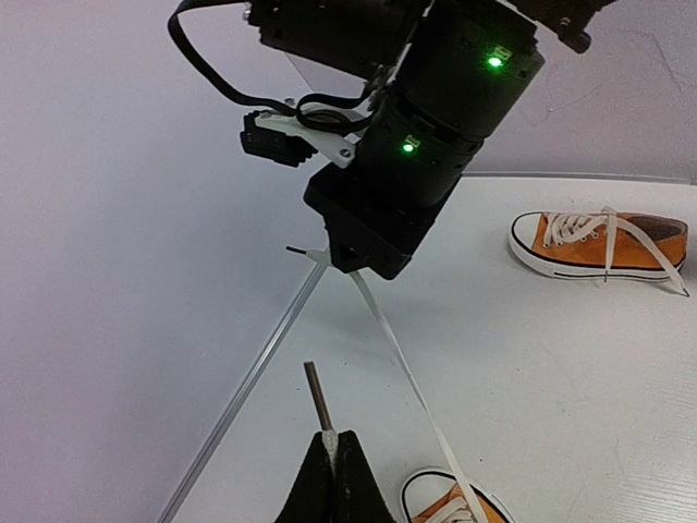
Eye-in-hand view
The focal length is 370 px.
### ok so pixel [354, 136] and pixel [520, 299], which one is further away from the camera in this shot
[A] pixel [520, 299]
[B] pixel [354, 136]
A

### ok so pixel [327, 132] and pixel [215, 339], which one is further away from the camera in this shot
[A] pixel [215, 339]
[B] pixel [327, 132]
A

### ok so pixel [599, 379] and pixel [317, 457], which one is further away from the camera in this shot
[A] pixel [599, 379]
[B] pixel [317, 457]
A

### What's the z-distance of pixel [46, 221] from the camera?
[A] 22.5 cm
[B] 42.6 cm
B

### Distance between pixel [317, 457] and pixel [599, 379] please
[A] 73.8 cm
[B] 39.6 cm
B

